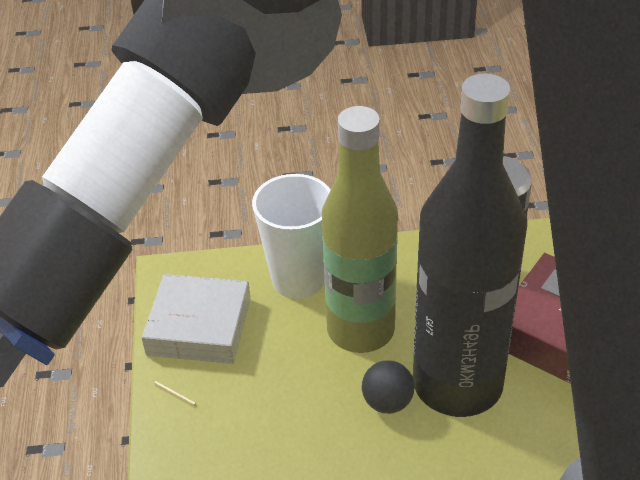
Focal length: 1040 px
- How far away from the viewer does point <47, 198> sit (centimeters)? Roughly is fine. Digits only.
= 46
- 130 cm: is point <301, 129> farther than that from the camera?
= yes
- What depth does the camera see the box at <197, 319> at (centimeters)? Roughly is fine. Digits only.
= 89
- Estimate the camera's range to point <627, 458>. In centimeters, please. Roughly is fine. Digits only.
= 51
- What depth does the camera see the cup at <297, 243> at (centimeters)? Roughly is fine. Digits only.
= 88
- whether the bottle at <469, 263> is farther from the viewer than point <13, 280>
= yes
- How far back from the lens is point <251, 233> (centimeters)? Roughly is fine. Digits only.
= 203
